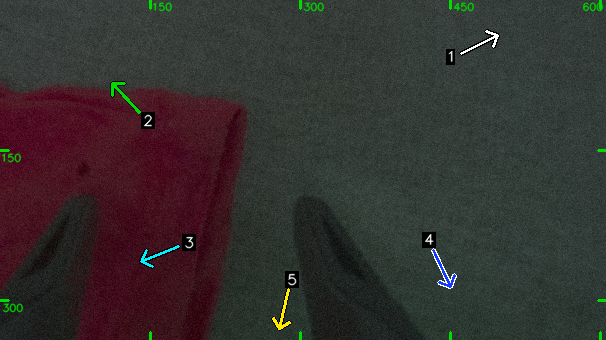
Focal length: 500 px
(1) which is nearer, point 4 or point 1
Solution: Point 4.
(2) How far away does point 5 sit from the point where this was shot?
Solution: 11.9 cm.
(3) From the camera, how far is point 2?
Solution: 12.6 cm.
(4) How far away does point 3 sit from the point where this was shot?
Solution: 10.8 cm.
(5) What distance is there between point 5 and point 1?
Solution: 10.3 cm.
